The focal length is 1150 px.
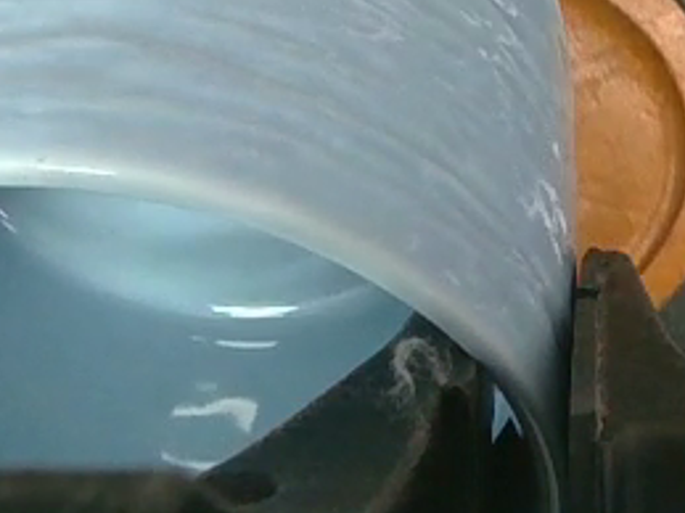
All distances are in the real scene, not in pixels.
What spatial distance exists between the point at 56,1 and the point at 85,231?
0.236 feet

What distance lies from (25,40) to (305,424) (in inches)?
1.60

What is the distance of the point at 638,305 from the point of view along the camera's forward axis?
0.383 feet

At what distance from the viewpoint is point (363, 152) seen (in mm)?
104

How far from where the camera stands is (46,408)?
169 mm

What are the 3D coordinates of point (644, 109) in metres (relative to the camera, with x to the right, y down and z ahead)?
(0.061, -0.030, 0.226)

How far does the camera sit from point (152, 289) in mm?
178

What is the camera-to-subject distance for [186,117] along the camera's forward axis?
99 mm

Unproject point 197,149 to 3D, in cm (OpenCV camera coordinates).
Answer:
(-1.1, -0.9, 9.7)

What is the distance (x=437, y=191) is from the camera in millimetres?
108

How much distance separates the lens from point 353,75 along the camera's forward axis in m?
0.109

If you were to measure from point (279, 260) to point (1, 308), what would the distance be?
0.037 metres

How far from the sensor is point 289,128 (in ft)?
0.334

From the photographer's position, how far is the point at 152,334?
178 mm

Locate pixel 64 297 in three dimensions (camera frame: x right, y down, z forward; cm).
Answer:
(-3.8, 0.5, 17.6)
